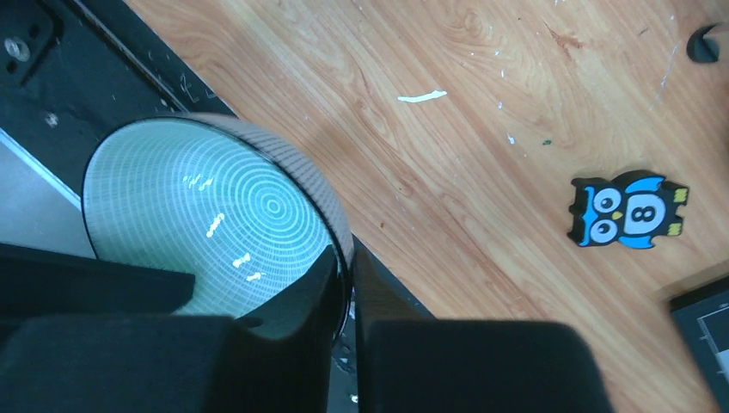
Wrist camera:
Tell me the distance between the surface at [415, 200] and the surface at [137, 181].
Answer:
19.3cm
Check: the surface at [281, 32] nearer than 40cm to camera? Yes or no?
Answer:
Yes
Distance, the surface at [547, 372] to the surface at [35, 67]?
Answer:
38.1cm
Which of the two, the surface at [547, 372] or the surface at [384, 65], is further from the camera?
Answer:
The surface at [384, 65]
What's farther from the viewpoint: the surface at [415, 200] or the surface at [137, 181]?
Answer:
The surface at [415, 200]
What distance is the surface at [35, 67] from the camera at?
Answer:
27.9cm
